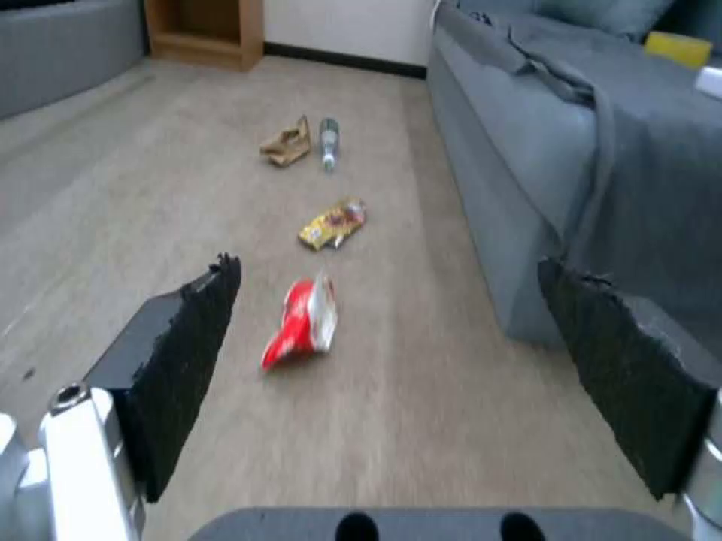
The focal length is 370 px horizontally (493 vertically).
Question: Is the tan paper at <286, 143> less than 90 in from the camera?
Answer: Yes

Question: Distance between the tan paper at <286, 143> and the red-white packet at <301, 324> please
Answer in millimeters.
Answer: 566 mm

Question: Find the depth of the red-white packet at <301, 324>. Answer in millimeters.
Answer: 514 mm

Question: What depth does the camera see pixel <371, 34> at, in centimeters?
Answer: 177.9 cm

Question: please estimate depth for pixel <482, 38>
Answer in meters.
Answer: 0.836 m

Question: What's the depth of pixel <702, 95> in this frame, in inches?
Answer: 22.2 in

